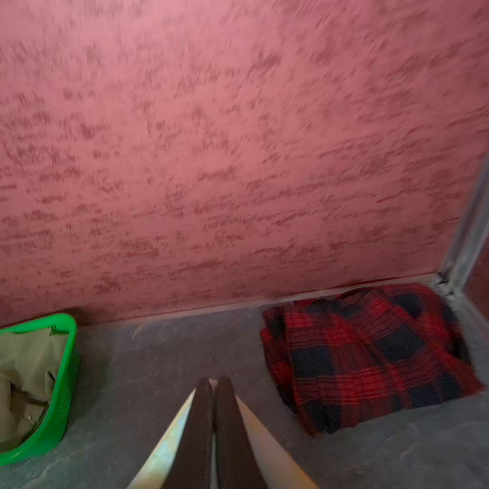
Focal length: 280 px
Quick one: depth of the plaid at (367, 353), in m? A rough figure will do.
Close to 0.45 m.
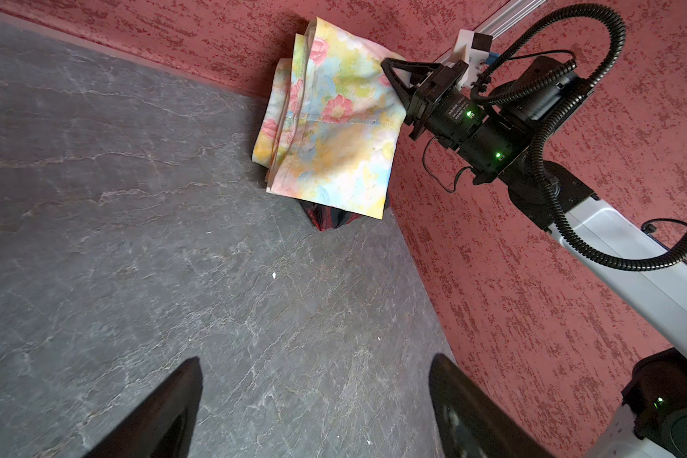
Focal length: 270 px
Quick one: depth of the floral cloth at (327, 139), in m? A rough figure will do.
Close to 0.38 m.
